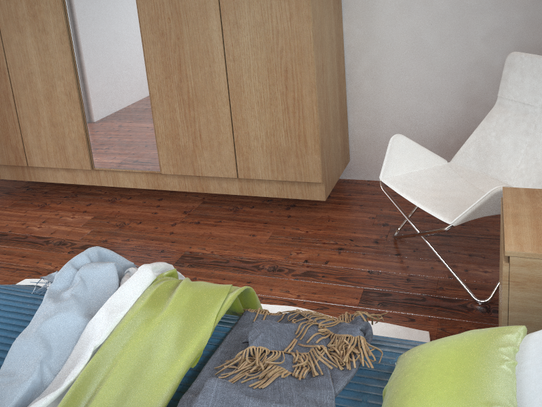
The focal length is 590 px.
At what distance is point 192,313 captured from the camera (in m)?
1.69

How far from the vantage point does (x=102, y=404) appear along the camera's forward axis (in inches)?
55.9

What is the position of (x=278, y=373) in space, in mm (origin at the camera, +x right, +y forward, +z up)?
(17, 1429, -381)

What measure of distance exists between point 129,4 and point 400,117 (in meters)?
1.54

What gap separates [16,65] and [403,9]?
6.91 feet

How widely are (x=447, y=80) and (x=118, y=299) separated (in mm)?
2071

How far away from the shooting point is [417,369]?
1309 mm

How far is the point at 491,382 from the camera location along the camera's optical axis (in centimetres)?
120

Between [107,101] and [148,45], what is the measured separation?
42 cm

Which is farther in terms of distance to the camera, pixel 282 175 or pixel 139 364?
pixel 282 175

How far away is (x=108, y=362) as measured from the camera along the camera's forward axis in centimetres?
156

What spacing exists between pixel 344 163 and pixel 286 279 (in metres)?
0.96

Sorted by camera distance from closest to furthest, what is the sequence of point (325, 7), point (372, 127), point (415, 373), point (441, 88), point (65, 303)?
point (415, 373)
point (65, 303)
point (325, 7)
point (441, 88)
point (372, 127)

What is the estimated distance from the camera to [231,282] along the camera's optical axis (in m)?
2.56

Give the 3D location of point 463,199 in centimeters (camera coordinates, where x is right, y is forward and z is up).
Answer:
(78, 242, 2)

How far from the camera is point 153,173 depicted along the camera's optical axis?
3.22 m

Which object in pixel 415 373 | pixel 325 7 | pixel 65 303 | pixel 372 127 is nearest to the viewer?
pixel 415 373

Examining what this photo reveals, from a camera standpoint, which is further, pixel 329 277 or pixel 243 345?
pixel 329 277

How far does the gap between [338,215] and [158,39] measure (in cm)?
125

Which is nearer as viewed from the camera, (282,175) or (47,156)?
(282,175)

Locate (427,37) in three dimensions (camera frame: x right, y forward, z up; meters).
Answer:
(0.81, 2.97, 0.85)

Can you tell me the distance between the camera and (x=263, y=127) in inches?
112

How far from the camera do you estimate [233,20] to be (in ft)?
8.75
